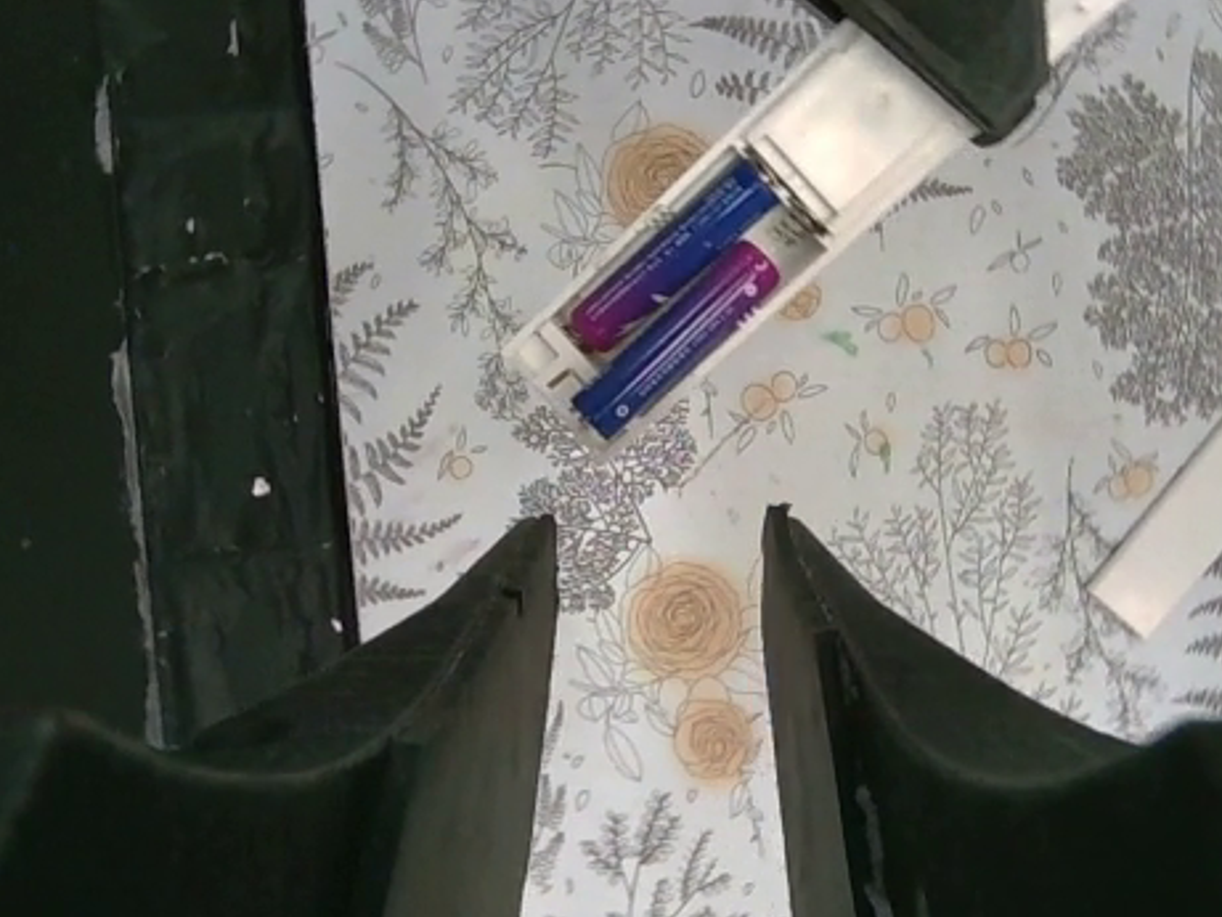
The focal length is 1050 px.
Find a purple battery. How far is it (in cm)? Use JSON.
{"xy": [717, 218], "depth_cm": 17.9}
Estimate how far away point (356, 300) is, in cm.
34.4
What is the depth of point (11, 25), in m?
0.340
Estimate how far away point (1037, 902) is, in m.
0.047
